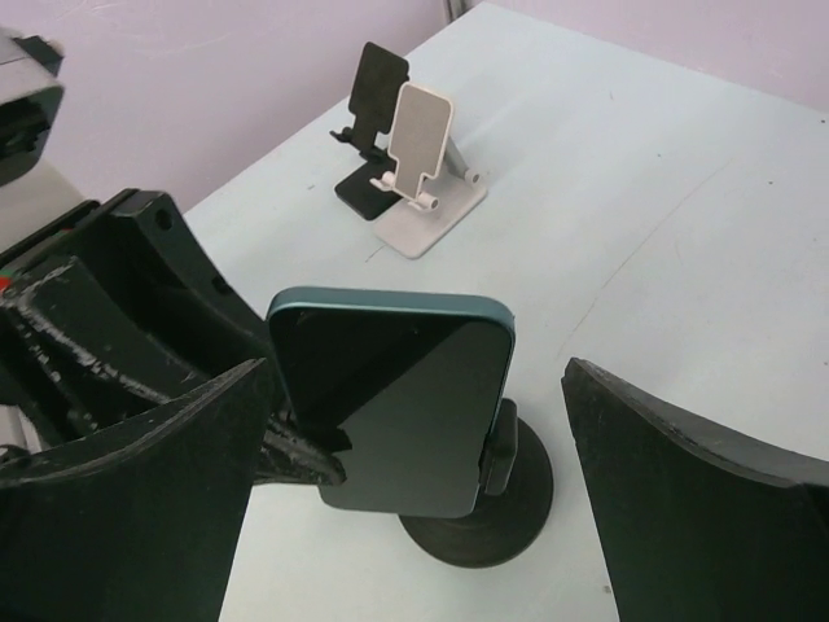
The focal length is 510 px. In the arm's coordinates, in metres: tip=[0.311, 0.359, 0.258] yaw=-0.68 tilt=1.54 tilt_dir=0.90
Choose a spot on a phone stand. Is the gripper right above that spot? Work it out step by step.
Phone stand: pixel (419, 169)
Going straight down, the gripper lands at: (416, 371)
Error right in the image ≈ -0.036 m
Error up in the image ≈ 0.296 m
Image right, in the arm's axes = (cos(yaw), sin(yaw)) = (cos(-0.68), sin(-0.68)) = (0.778, -0.629)
Image up, in the arm's axes = (-sin(yaw), cos(yaw)) = (0.629, 0.778)
Move = error right × image right + error up × image up = -0.036 × (0.778, -0.629) + 0.296 × (0.629, 0.778) = (0.158, 0.253) m
Target = tip + move = (0.311, 0.359) + (0.158, 0.253) = (0.469, 0.612) m
Distance to move = √(0.158² + 0.253²) = 0.298 m
Lined up (within 0.02 m)? 0.298 ≥ 0.02, so no
